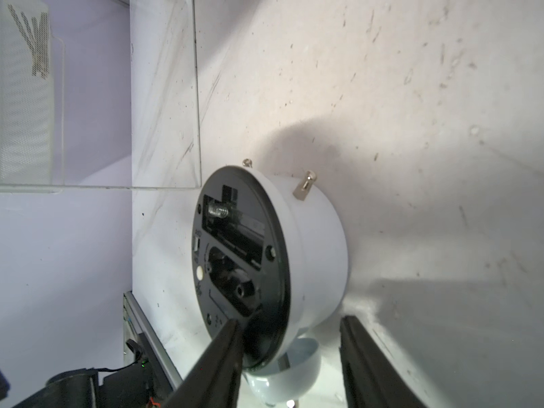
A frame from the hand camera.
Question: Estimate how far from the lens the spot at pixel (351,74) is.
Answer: 10.5 centimetres

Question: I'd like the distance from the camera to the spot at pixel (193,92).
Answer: 26.0 centimetres

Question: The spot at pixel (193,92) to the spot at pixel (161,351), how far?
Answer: 36.2 centimetres

